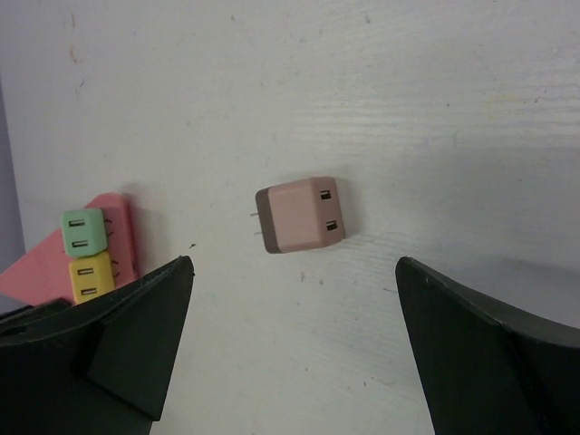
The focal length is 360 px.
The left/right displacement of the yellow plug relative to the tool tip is 18.7 cm left.
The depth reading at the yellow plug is 32.4 cm.
